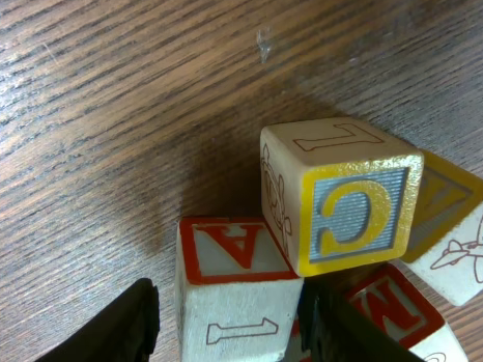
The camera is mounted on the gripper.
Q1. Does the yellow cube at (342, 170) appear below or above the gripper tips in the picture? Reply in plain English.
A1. The yellow cube at (342, 170) appears above the gripper tips in the picture.

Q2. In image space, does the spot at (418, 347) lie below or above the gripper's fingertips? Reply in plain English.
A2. In the photo, the spot at (418, 347) is below the gripper's fingertips.

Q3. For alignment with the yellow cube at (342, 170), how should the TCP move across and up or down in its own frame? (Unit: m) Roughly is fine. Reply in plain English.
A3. Centering the claw on the yellow cube at (342, 170) means moving it 0.02 m to the right and 0.04 m up.

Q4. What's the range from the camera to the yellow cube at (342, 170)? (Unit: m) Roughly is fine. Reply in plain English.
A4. The distance from the camera to the yellow cube at (342, 170) is 0.07 m.

